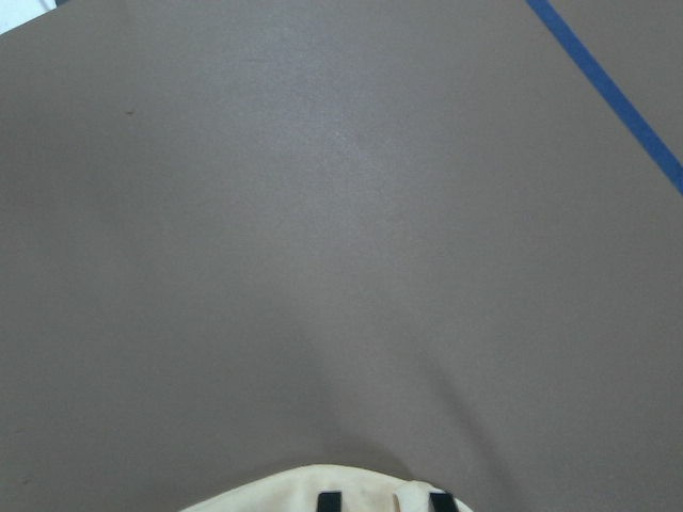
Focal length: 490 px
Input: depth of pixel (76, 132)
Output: 25.1 cm
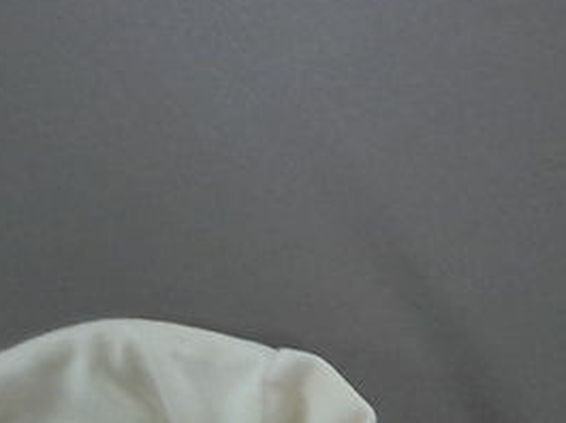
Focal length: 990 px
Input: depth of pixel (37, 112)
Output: 28.1 cm
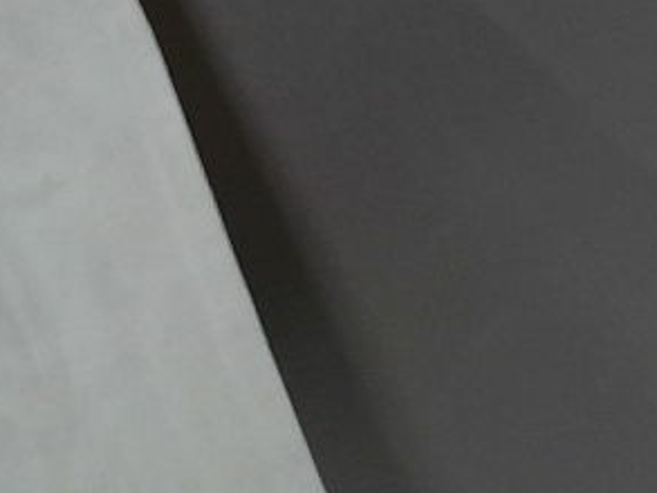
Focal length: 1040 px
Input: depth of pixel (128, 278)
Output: 22.0 cm
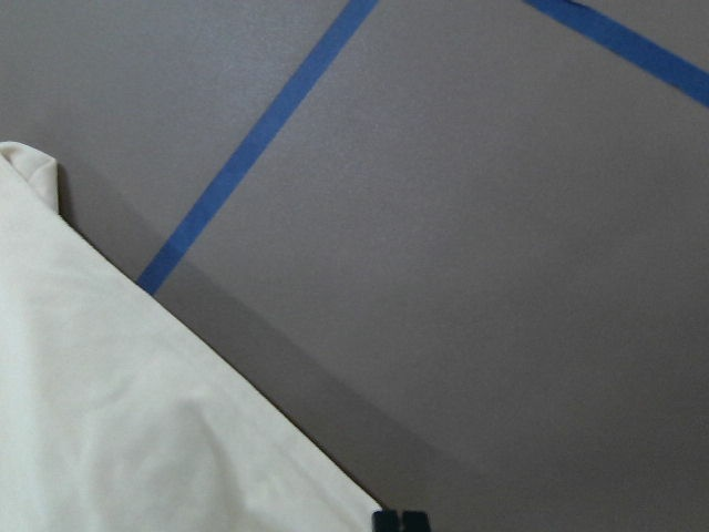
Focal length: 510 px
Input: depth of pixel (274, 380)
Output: 19.1 cm
